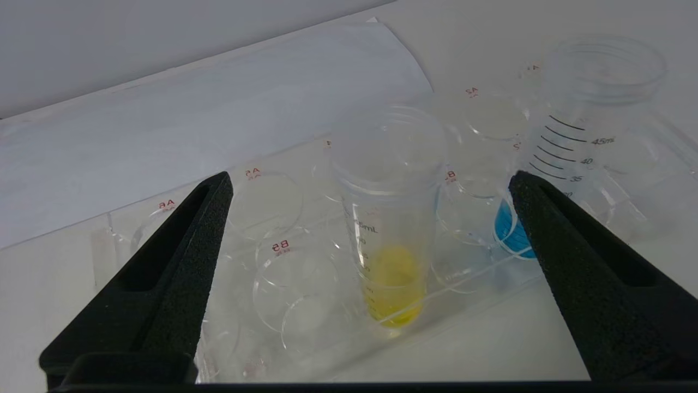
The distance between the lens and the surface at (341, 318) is 18.5 centimetres.
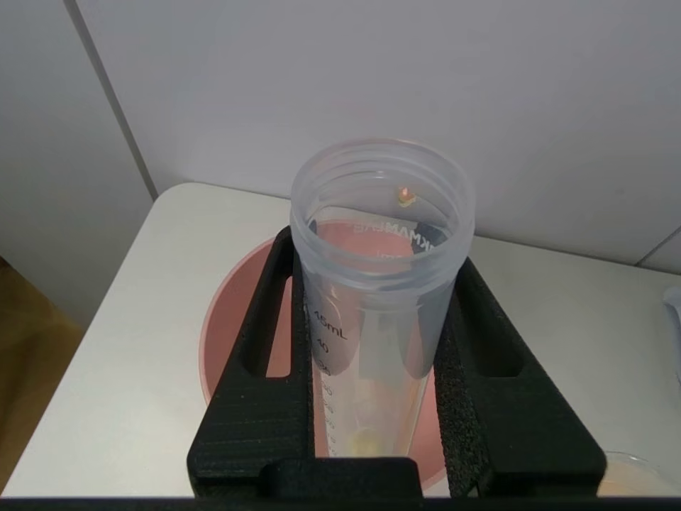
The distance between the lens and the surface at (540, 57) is 23.5 centimetres.
